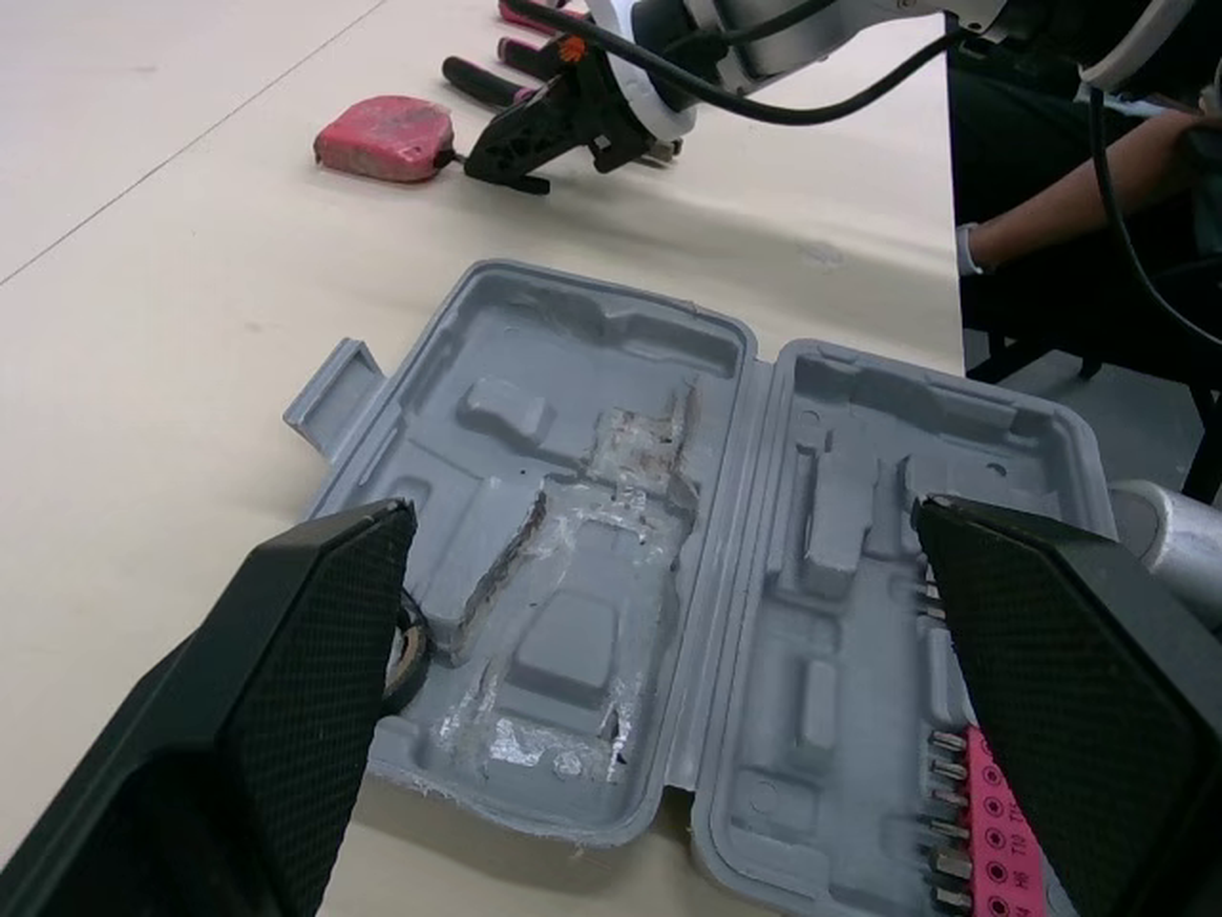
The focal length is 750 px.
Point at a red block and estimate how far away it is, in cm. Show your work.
Location: (392, 138)
Edge pixels: (325, 128), (450, 146)
Apparent span = √((450 - 325)² + (146 - 128)²) = 126 px
Actual span ≈ 6.2 cm
Distance = focal length × actual span / apparent span = 750 × 6.2 / 126 = 36.9 cm
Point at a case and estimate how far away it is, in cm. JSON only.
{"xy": [669, 568], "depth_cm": 24.1}
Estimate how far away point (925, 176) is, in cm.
42.9
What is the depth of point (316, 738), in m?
0.069
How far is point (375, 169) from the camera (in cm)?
37.8
